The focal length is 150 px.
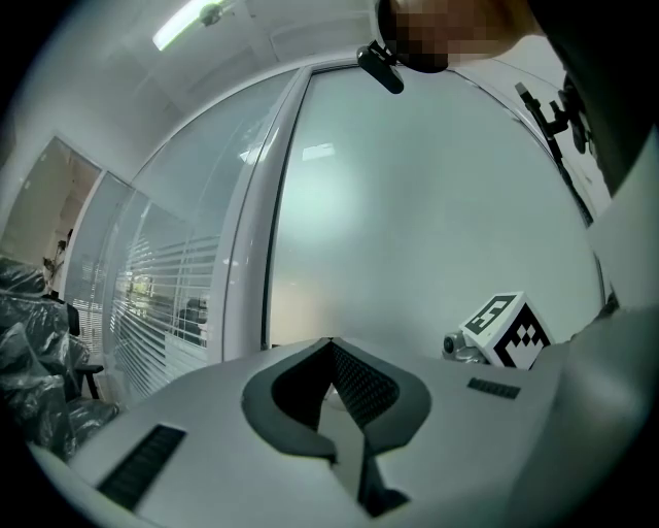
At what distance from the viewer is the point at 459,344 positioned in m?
0.113

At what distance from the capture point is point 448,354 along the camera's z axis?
4.71 inches
